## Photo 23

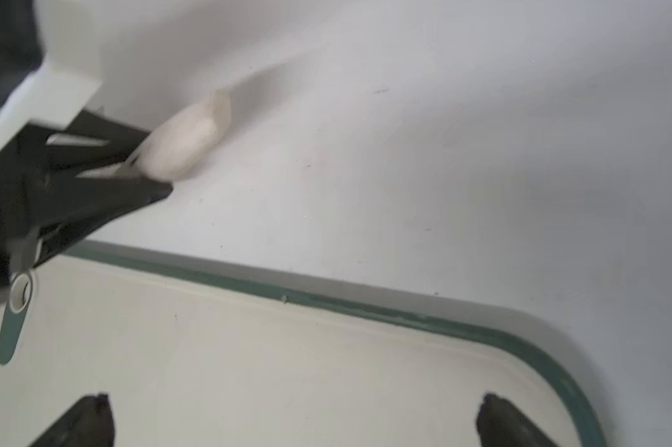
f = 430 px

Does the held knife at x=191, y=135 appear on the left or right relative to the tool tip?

left

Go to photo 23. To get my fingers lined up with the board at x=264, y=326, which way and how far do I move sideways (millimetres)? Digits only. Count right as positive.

-9

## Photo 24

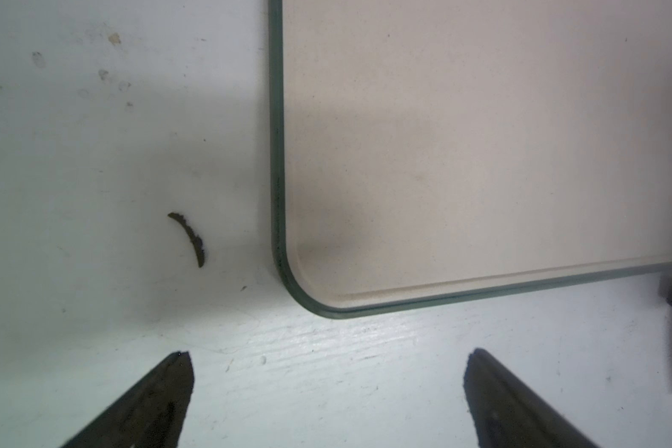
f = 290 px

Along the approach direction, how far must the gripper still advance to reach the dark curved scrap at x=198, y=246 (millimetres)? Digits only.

45

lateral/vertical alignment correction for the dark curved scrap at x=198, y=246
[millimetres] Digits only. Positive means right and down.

[-60, -12]

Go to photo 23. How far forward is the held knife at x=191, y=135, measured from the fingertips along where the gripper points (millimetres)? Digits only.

151

